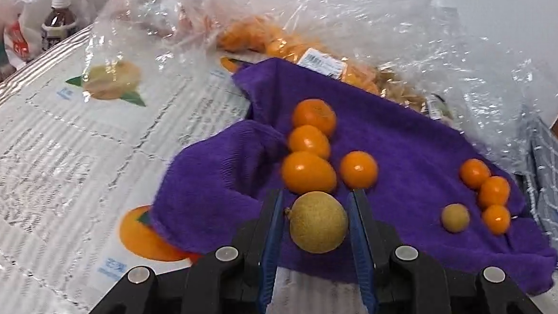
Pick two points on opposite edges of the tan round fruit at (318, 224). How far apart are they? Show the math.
Physical size ≈ 2.6 cm
Edge pixels: (318, 191), (318, 254)
Apparent size = 254 - 191 = 63 px
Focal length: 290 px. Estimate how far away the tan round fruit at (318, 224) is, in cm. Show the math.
Distance = focal length · physical size / apparent size = 290 · 2.6 / 63 = 12.0 cm
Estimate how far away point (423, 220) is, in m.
0.24
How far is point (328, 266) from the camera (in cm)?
16.4
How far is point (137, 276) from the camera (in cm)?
6.1
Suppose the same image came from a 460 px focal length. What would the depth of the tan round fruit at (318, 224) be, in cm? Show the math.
Distance = focal length · physical size / apparent size = 460 · 2.6 / 63 = 19.0 cm
